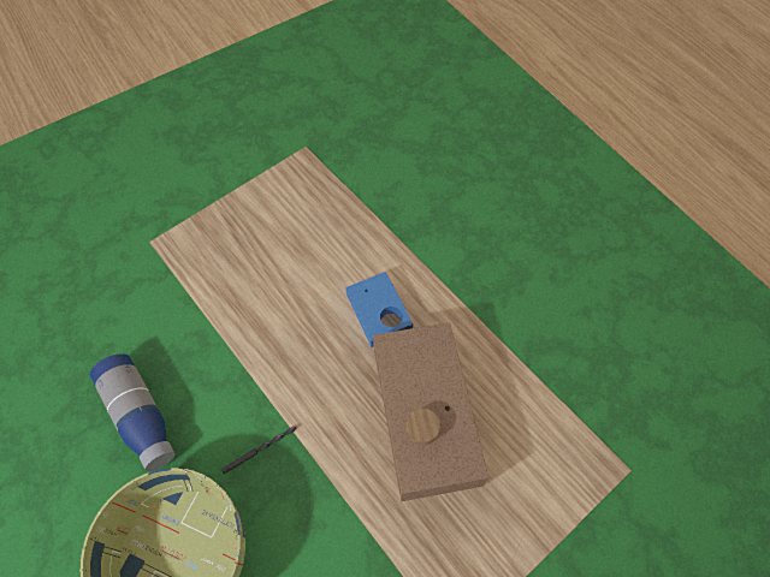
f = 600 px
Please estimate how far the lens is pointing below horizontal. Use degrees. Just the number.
62
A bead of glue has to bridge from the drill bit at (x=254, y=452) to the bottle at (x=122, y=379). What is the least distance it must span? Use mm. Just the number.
48
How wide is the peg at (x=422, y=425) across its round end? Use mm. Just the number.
32
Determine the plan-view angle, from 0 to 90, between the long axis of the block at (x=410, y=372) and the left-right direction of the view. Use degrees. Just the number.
80
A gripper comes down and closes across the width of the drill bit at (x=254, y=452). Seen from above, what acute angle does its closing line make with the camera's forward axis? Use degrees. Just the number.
32
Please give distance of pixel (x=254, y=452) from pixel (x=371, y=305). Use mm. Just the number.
197
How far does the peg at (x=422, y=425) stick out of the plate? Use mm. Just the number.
14
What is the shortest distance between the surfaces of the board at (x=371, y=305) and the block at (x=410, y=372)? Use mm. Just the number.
5
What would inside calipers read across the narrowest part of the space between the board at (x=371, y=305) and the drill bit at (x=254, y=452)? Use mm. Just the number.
117
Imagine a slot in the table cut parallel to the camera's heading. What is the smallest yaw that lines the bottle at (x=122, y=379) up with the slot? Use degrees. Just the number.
34
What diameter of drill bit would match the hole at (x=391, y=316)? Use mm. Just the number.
25
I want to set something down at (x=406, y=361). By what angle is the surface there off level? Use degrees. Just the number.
0
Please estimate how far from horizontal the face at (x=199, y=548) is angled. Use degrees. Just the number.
0
